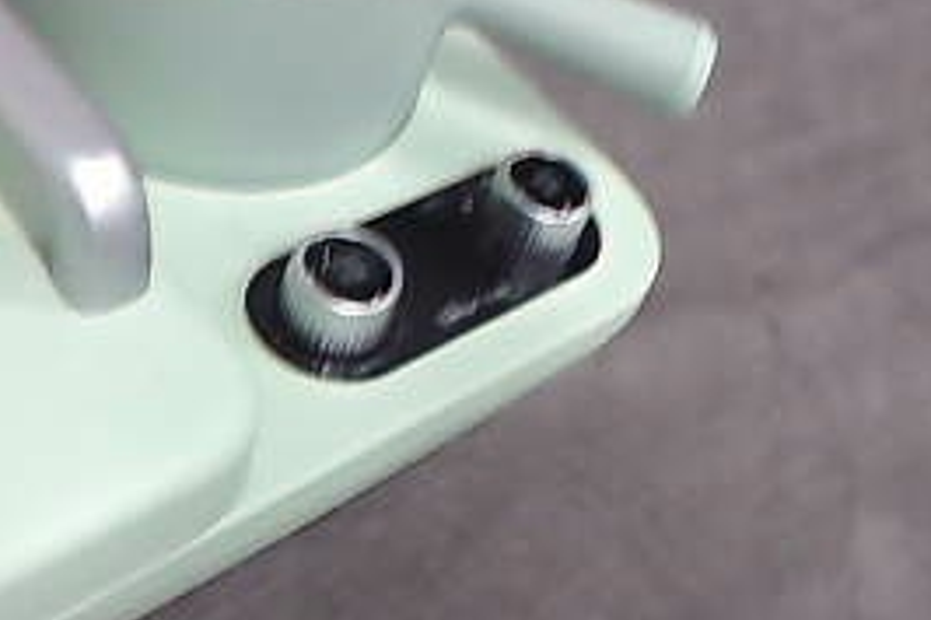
Question: Give me the width of the knob @ (341, 278), please. A rough figure will do. Reply in plain English.
Answer: It measures about 3 cm.

